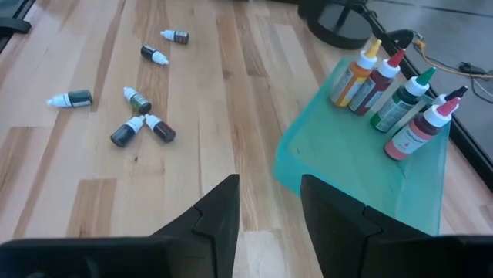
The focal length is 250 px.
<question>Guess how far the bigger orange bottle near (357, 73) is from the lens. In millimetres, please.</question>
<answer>~378 millimetres</answer>
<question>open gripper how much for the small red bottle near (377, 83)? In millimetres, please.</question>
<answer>~33 millimetres</answer>
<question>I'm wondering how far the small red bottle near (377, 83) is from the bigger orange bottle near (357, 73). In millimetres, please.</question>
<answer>~35 millimetres</answer>
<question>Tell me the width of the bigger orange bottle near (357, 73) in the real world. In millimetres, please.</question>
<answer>~32 millimetres</answer>
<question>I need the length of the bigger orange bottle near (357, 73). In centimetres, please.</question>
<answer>~11.5 centimetres</answer>
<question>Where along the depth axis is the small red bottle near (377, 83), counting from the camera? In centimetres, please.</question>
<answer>~37.8 centimetres</answer>
